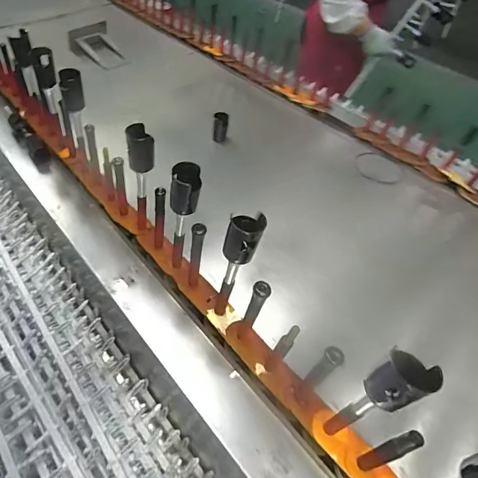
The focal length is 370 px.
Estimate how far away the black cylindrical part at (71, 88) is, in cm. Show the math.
Opposite edges: (67, 68), (75, 113)
Physical size ≈ 8.4 cm
Size in pixels = √((75 − 67)² + (113 − 68)²) = 46 px
Distance = focal length × physical size / size in pixels = 370 × 8.4 / 46 = 67.6 cm
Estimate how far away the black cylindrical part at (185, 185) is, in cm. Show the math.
Opposite edges: (188, 161), (183, 216)
Physical size ≈ 7.7 cm
Size in pixels = √((188 − 183)² + (216 − 161)²) = 55 px
Distance = focal length × physical size / size in pixels = 370 × 7.7 / 55 = 51.8 cm
